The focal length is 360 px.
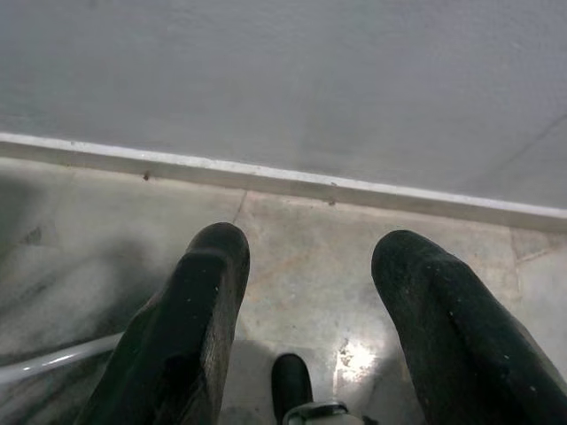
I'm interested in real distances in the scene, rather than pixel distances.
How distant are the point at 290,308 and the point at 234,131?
1.110 feet

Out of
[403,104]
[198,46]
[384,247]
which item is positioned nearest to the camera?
[384,247]

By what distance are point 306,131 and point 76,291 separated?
1.646 feet

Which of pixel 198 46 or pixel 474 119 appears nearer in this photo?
pixel 198 46

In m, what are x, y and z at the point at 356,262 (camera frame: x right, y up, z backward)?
(0.135, -0.101, -0.705)

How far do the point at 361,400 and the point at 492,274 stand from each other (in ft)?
1.170

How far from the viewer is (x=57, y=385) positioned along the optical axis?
0.602 m

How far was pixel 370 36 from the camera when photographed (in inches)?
13.91

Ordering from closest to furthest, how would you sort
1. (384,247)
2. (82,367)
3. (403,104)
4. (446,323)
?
(446,323) → (384,247) → (403,104) → (82,367)

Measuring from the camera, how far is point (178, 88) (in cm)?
46.9

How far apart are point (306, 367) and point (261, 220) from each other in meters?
0.284

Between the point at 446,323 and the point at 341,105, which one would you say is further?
the point at 341,105

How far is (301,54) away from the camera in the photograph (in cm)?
38.6

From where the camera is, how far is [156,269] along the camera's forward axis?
0.672m

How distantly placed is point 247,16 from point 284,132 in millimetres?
207

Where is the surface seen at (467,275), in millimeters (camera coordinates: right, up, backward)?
(36, -13, -72)

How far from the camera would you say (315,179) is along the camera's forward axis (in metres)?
0.683

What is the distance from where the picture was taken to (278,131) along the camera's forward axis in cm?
54.5

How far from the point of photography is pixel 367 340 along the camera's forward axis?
0.666 metres

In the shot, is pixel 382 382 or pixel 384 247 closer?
pixel 384 247

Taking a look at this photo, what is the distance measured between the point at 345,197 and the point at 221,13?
1.446ft

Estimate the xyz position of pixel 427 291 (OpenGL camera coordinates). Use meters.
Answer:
(0.028, -0.017, -0.073)

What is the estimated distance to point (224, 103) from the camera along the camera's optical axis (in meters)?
0.489
